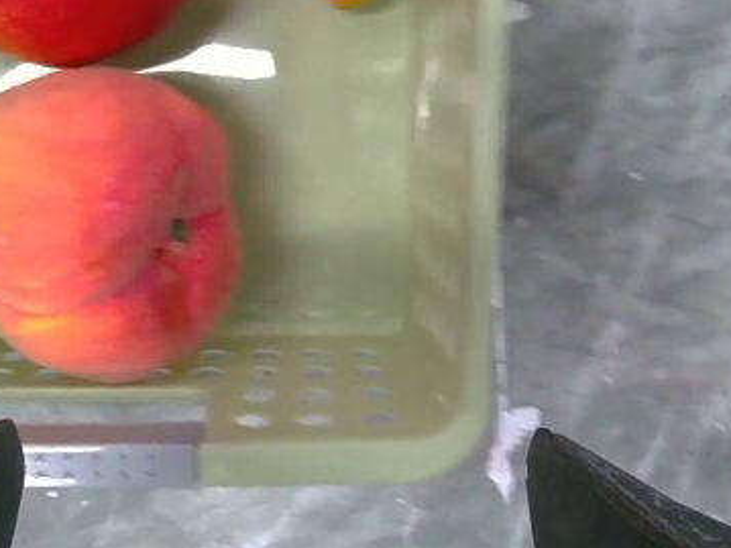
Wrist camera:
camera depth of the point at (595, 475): 11.8 cm
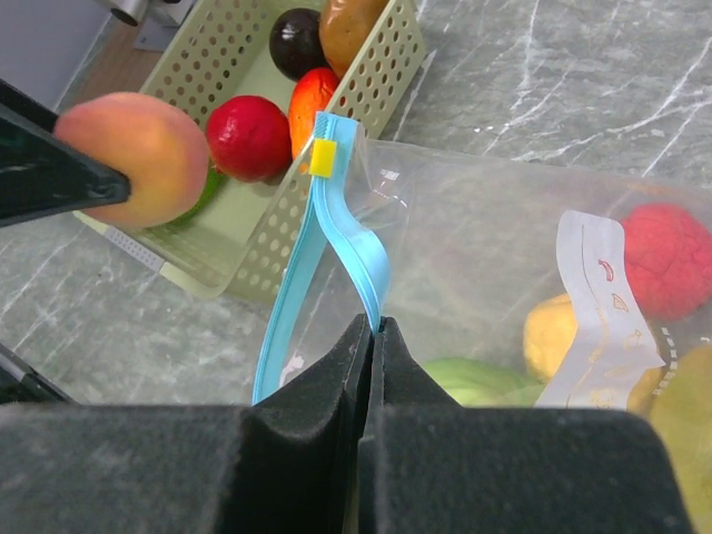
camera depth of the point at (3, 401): 49.0 cm
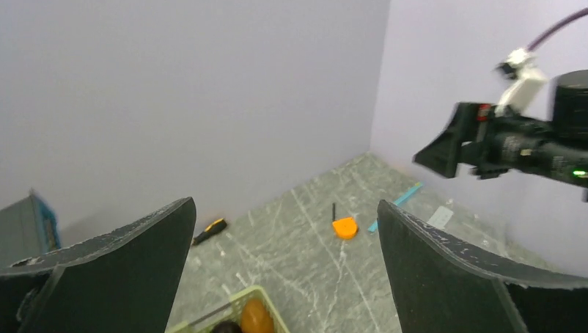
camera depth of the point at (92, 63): 50.7 cm
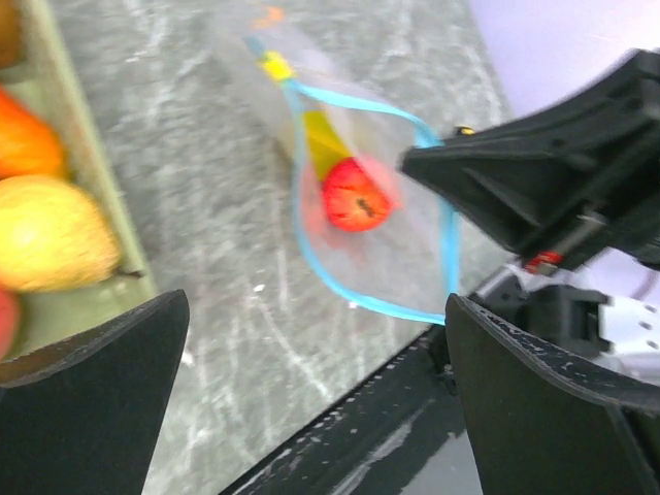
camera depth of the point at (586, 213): 20.2 cm
